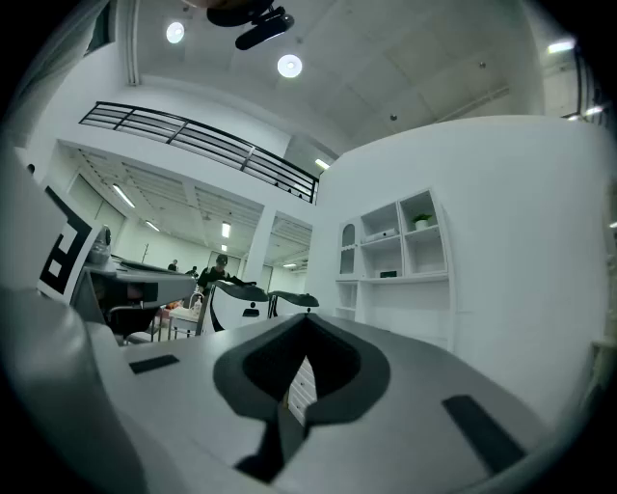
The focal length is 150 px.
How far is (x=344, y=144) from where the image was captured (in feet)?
12.318

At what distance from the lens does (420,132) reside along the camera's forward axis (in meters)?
1.209

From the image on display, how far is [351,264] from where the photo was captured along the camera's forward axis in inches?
51.83

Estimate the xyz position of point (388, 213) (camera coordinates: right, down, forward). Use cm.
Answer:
(72.8, -27.5, 123.1)

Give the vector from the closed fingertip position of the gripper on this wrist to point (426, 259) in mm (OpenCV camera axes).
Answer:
(923, 68, 856)

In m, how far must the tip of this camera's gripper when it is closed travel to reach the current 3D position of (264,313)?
1.387

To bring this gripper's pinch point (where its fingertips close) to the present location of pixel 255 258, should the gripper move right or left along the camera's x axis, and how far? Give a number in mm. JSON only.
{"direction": "left", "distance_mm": 795}

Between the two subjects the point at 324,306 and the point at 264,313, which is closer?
the point at 264,313

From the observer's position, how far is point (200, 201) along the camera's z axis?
278.5cm

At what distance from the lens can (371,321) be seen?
1183 millimetres

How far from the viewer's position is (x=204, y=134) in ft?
6.666

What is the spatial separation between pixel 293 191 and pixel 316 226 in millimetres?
1064

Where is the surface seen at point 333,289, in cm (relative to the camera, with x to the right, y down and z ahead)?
(29.2, 57.9, 176.4)

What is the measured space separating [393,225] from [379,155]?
3.838 feet

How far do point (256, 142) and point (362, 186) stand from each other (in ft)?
8.699

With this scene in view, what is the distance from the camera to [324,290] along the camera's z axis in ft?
6.229

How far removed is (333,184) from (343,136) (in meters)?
2.218

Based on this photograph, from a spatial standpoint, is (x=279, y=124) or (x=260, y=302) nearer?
(x=260, y=302)

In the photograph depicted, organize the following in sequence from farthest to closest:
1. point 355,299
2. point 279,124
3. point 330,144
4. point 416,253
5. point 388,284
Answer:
point 330,144 > point 279,124 > point 355,299 > point 388,284 > point 416,253

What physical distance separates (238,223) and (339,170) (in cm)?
276.9

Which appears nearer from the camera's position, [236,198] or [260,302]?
[260,302]

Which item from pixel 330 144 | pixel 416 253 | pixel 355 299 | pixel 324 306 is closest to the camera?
pixel 416 253

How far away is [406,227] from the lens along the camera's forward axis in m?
1.012

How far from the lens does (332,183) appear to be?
8.747ft

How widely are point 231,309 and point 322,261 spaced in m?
1.403

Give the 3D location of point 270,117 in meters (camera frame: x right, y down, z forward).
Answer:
(-0.990, -3.184, 2.929)

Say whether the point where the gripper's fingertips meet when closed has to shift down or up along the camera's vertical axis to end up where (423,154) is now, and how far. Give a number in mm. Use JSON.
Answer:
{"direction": "up", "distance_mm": 976}
